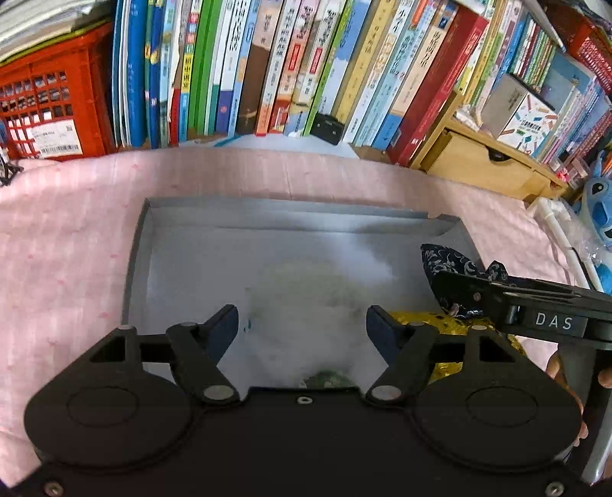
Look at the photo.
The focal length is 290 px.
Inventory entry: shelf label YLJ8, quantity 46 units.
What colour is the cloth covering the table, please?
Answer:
Pale pink
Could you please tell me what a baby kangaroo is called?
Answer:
A baby kangaroo is called a joey.
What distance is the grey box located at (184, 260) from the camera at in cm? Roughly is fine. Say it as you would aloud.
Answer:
Twenty centimetres.
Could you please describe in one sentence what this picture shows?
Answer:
A black gripper is held over a shallow open box on a cloth-covered table, with a row of books standing behind it.
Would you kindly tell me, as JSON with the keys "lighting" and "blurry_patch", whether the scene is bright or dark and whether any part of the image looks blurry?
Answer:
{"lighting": "bright", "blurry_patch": true}
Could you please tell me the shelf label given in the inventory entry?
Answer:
YLJ8
